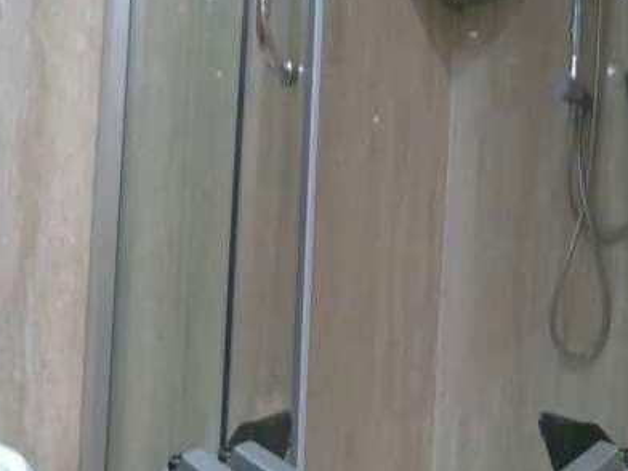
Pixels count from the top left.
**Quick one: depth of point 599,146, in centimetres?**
109.6

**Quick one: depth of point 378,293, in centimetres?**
129.6

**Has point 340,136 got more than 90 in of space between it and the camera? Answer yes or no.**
no

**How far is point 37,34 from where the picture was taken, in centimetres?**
85.4

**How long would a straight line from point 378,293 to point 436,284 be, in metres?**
0.213

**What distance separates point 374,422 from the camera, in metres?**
1.289

